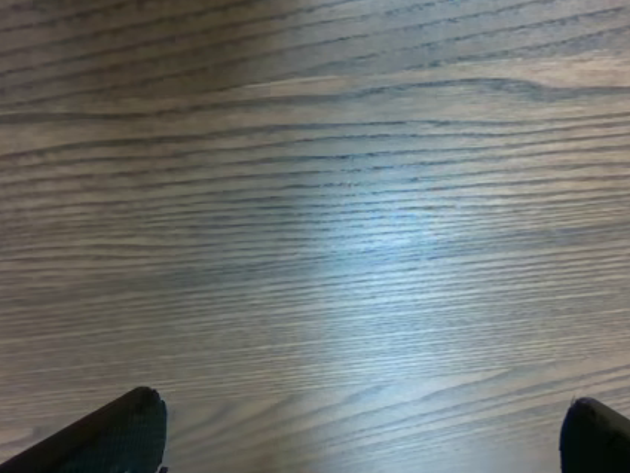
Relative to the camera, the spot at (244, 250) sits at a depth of 20.0 cm.
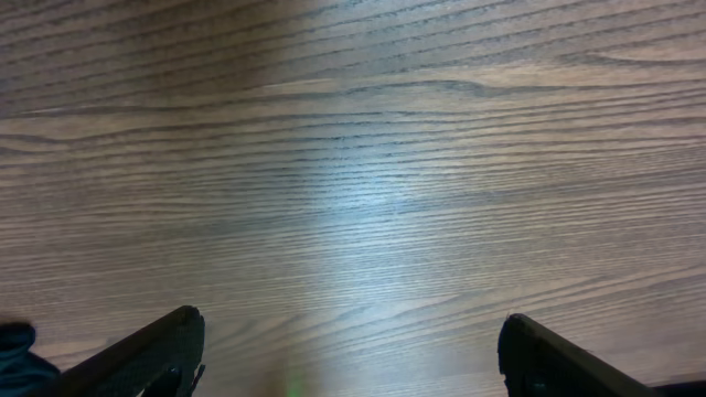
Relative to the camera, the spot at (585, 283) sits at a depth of 26.5 cm.
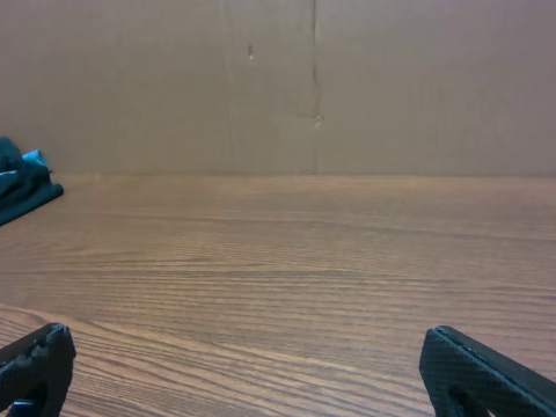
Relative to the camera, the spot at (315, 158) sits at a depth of 63.1 cm.
